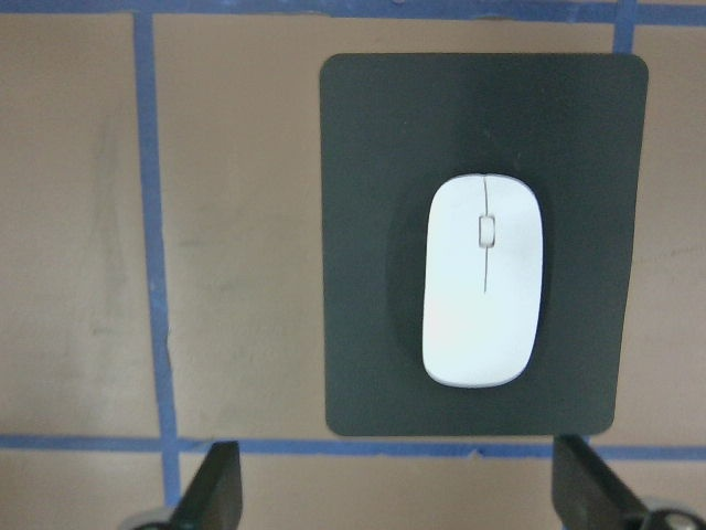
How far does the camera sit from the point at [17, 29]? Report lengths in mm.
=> 253
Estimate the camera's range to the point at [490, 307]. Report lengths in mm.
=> 257
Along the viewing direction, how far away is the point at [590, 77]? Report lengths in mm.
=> 255
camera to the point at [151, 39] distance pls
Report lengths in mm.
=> 253
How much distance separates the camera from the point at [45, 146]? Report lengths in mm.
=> 264
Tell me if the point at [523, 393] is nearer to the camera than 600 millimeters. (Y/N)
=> Y.
